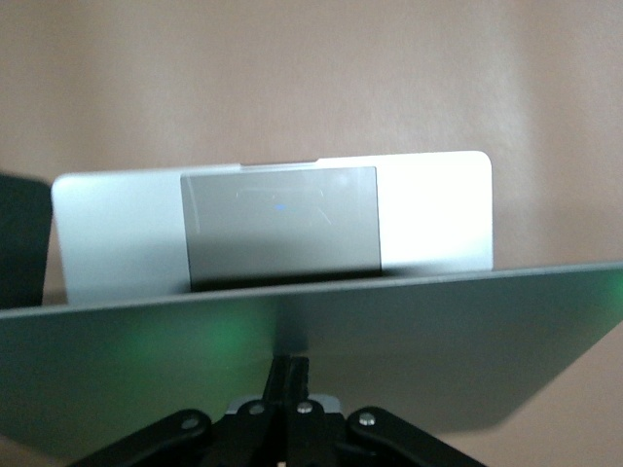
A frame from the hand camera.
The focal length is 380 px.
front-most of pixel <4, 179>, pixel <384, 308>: pixel <384, 308>
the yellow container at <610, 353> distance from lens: not found
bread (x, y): bread not found
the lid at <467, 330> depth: 16.1 cm
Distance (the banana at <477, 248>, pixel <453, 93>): no banana in this image
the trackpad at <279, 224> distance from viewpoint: 26.3 cm
